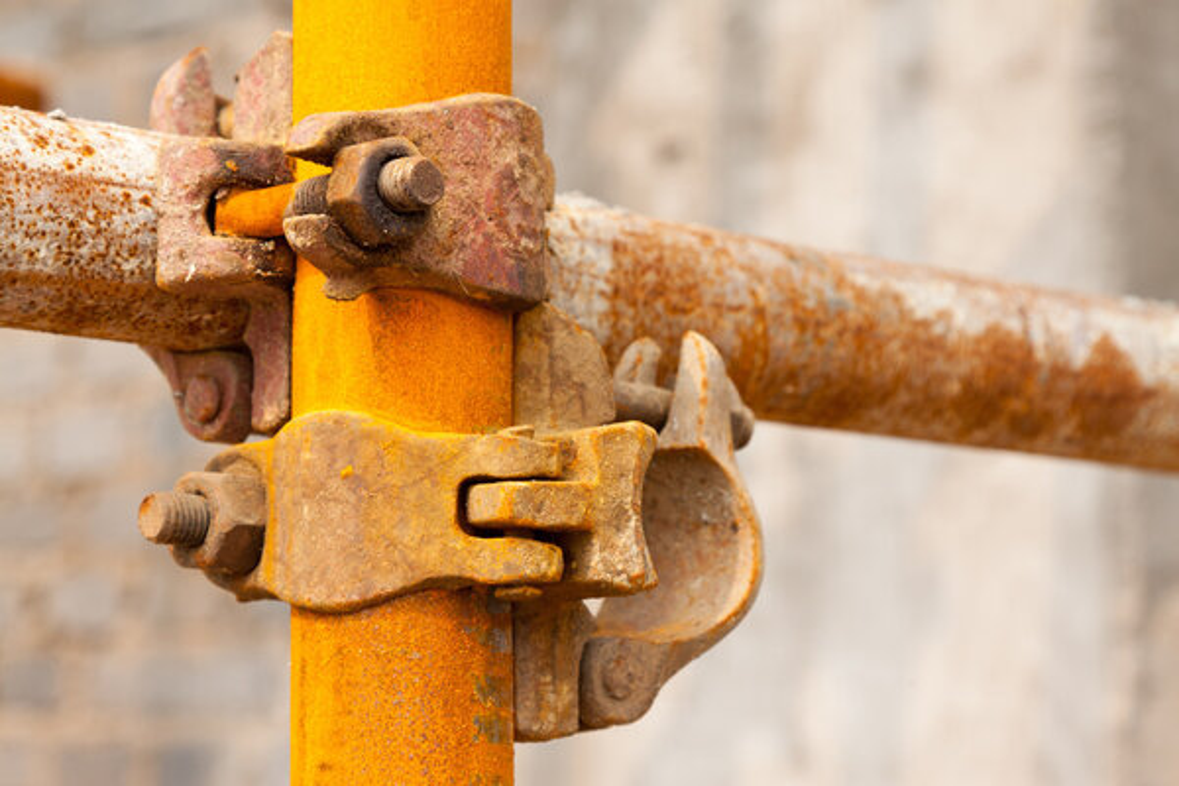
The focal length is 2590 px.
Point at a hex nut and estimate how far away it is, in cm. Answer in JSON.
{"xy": [366, 193], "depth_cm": 54.2}
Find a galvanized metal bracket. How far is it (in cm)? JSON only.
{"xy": [511, 517], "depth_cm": 55.4}
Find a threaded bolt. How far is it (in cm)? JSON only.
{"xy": [175, 517], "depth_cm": 57.0}
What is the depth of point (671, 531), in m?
0.636
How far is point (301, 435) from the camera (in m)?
0.562
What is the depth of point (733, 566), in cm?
62.6
